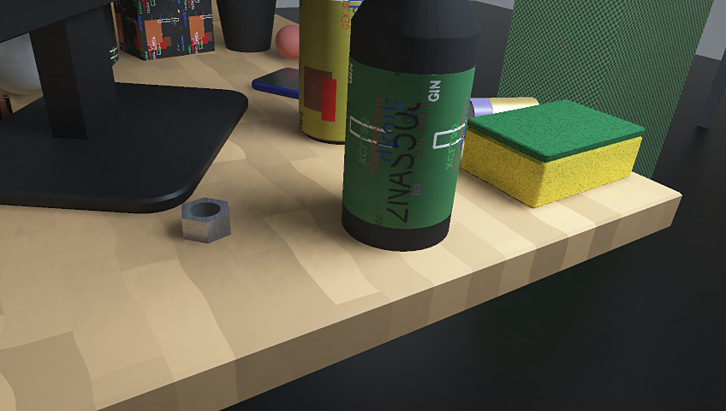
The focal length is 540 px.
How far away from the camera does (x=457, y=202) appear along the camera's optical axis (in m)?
0.361

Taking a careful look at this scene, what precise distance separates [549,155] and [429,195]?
9.8 cm

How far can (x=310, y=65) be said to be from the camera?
40.9cm

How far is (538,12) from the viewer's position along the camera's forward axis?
1.873 meters

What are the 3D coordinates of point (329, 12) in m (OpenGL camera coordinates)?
(-0.024, 0.136, -0.383)

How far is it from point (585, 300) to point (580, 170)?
1.224 meters

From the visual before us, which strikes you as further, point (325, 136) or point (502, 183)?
point (325, 136)

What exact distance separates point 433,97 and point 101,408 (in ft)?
0.635

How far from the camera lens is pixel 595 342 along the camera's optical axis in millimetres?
1331

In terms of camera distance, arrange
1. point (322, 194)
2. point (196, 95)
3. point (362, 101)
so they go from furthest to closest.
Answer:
point (196, 95), point (322, 194), point (362, 101)

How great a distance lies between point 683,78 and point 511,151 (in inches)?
78.26

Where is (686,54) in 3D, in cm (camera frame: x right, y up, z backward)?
(113.9, 53.2, -192.0)

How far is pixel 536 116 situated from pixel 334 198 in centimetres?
16.5

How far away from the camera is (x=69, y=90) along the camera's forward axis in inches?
14.64

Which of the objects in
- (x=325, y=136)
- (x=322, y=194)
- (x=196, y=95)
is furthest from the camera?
(x=196, y=95)

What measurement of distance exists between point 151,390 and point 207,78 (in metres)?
0.418

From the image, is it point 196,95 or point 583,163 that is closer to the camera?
point 583,163

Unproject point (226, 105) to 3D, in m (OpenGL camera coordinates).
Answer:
(-0.118, 0.086, -0.469)

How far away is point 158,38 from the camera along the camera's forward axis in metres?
0.613

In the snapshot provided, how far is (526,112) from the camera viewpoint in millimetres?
409

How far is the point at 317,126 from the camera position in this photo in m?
0.427

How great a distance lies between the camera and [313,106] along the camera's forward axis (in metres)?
0.422
